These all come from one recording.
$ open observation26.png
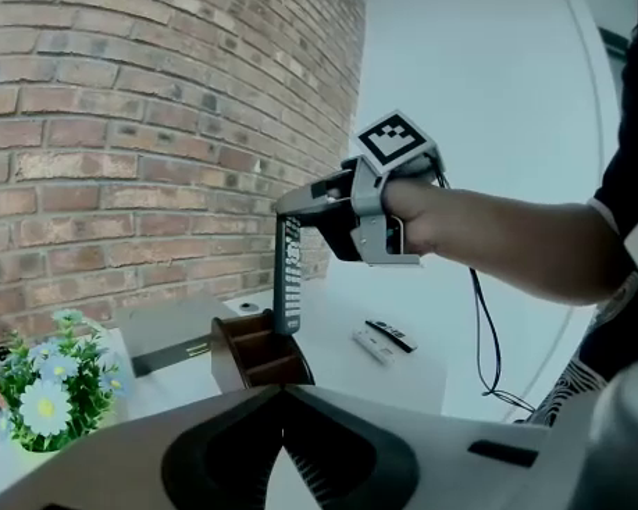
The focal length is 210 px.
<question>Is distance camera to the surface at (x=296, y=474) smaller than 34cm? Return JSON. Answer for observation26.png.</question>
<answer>{"result": true}</answer>
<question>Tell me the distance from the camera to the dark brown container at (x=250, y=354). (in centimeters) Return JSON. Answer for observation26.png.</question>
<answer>{"result_cm": 27.5}</answer>
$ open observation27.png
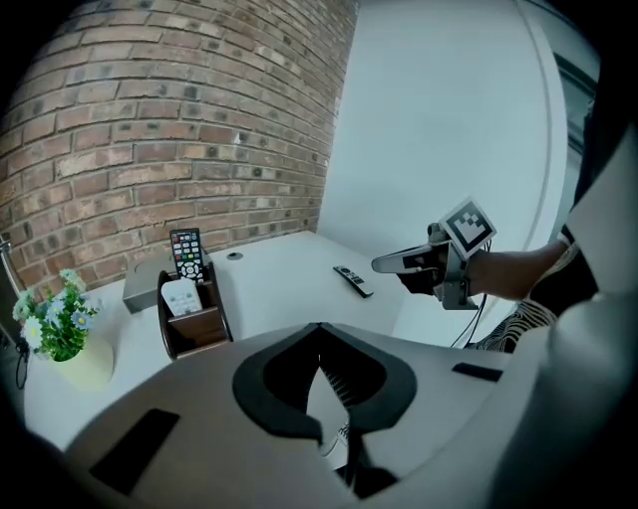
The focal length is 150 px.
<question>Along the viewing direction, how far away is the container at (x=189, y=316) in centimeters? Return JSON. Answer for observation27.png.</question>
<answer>{"result_cm": 18.4}</answer>
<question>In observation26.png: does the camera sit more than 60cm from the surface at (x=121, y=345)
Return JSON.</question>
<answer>{"result": false}</answer>
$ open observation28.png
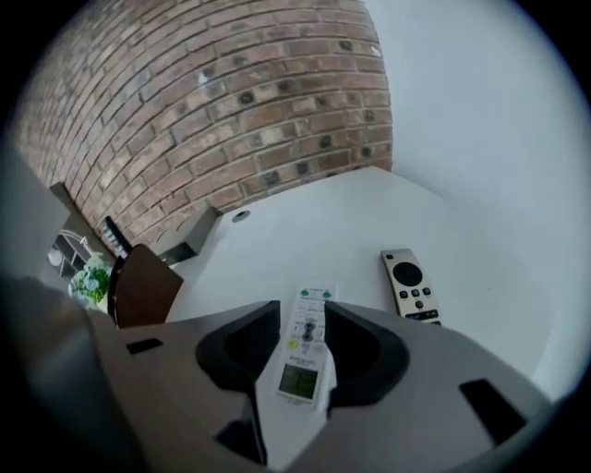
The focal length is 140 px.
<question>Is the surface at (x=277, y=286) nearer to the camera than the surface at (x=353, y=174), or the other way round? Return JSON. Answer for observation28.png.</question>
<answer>{"result": "surface at (x=277, y=286)"}</answer>
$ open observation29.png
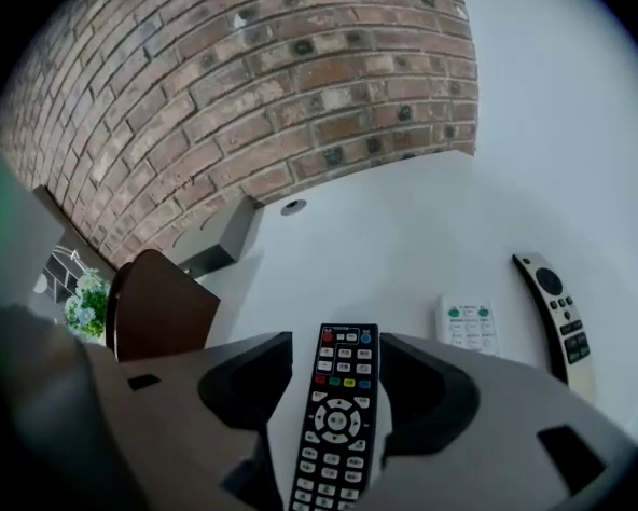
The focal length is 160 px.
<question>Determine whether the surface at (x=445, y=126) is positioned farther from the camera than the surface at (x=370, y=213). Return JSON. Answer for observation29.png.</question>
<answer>{"result": true}</answer>
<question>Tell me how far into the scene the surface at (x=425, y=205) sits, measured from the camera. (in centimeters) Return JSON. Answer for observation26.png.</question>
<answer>{"result_cm": 20.3}</answer>
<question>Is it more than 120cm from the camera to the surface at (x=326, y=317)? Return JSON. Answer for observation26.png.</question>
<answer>{"result": false}</answer>
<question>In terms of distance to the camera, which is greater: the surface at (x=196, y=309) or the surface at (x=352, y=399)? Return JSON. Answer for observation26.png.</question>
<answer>{"result": "surface at (x=196, y=309)"}</answer>
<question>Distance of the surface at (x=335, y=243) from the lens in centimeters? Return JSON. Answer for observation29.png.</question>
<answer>{"result_cm": 22.3}</answer>
